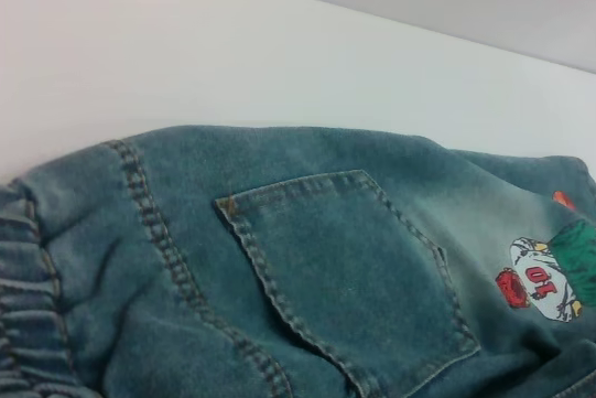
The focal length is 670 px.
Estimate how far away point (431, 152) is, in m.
0.40
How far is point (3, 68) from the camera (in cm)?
27.4
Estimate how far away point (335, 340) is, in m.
0.29
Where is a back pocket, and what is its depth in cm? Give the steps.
Pixel: (343, 283)
Edge pixels: (292, 179), (426, 383)
Span in the image = sqrt((426 - 292)^2 + (383 - 179)^2) = 244 px
Physical span: about 11.5 cm
Distance = focal length * physical span / span in the image = 670 * 11.5 / 244 = 31.6 cm
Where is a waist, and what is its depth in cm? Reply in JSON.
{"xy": [13, 327], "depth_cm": 20.6}
